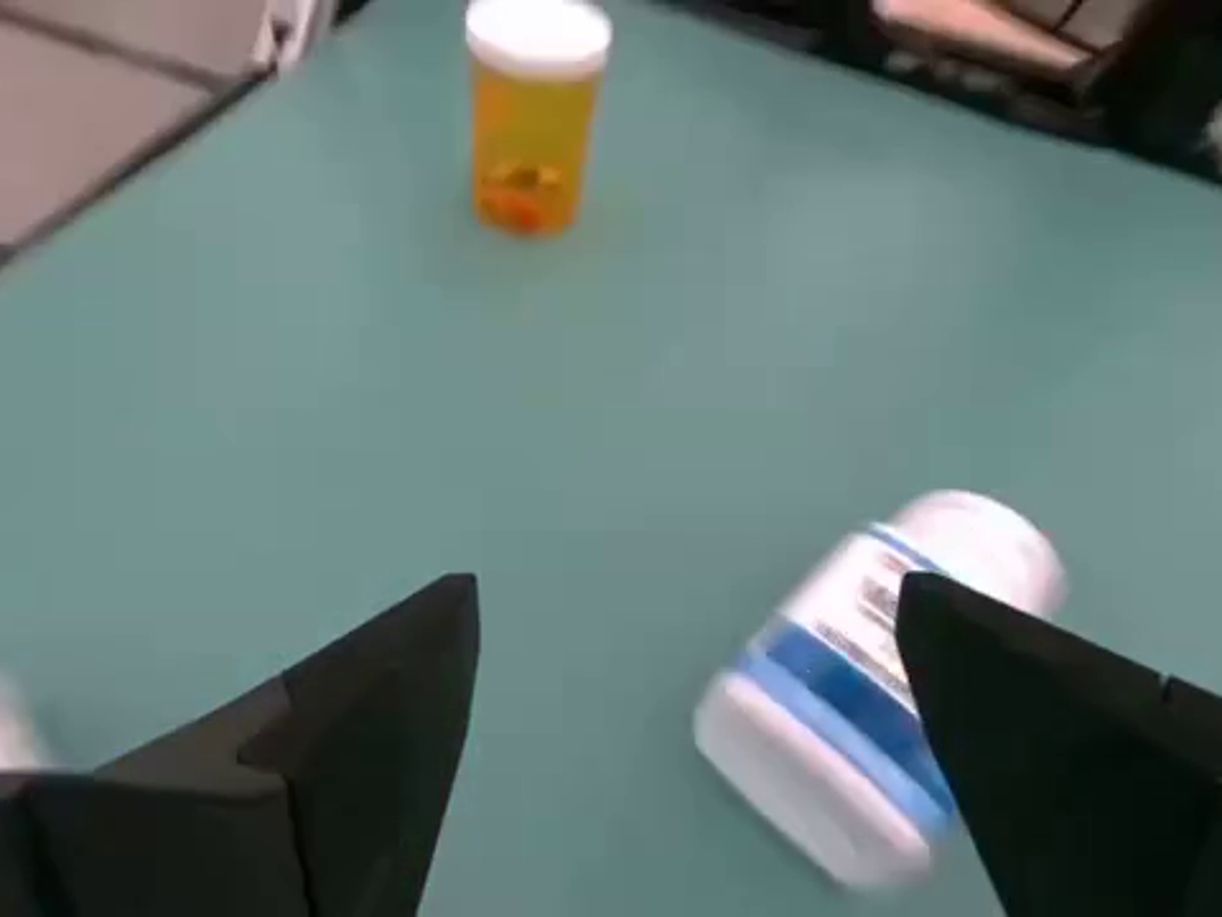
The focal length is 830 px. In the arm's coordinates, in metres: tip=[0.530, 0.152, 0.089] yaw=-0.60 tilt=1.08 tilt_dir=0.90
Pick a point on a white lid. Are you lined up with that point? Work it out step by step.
White lid: pixel (538, 52)
Going straight down, the gripper lands at: (604, 818)
Error right in the image ≈ -0.029 m
Error up in the image ≈ 0.198 m
Image right, in the arm's axes = (cos(yaw), sin(yaw)) = (cos(-0.60), sin(-0.60)) = (0.825, -0.565)
Image up, in the arm's axes = (-sin(yaw), cos(yaw)) = (0.565, 0.825)
Move = error right × image right + error up × image up = -0.029 × (0.825, -0.565) + 0.198 × (0.565, 0.825) = (0.088, 0.180) m
Goal = tip + move = (0.530, 0.152) + (0.088, 0.180) = (0.618, 0.332) m
Distance to move = √(0.088² + 0.180²) = 0.200 m
Lined up (within 0.02 m)? 0.200 ≥ 0.02, so no
